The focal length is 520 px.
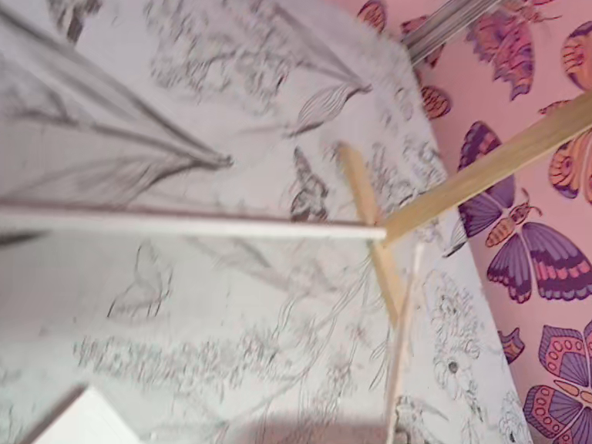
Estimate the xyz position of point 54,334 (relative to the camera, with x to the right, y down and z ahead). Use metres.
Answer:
(-0.144, 0.067, 0.335)

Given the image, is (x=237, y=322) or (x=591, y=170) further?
(x=591, y=170)

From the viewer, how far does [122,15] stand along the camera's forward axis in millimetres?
489

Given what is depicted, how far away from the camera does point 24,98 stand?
1.287ft

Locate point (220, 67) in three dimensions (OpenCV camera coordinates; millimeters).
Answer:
(-69, -136, 551)

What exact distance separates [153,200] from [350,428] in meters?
0.252

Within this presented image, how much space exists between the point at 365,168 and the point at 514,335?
38.5cm

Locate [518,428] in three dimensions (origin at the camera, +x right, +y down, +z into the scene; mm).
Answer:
(322, 281, 684)

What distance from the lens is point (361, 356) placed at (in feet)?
1.703

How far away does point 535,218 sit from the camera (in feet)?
2.592

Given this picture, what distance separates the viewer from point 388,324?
570mm

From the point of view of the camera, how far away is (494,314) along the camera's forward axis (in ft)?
2.700

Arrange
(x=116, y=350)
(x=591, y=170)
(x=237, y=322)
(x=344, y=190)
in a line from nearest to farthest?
(x=116, y=350) → (x=237, y=322) → (x=344, y=190) → (x=591, y=170)

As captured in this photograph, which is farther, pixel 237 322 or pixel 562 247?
pixel 562 247

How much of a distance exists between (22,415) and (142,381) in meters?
0.073

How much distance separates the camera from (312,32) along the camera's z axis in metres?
0.705

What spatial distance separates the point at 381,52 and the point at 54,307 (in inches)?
25.44

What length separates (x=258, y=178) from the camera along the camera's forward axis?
52.3 cm

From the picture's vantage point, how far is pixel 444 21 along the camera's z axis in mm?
882

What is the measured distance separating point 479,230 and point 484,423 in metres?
0.335

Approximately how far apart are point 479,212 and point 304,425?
556 millimetres

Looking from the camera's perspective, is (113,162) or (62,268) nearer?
(62,268)

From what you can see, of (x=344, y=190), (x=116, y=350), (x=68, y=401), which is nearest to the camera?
(x=68, y=401)
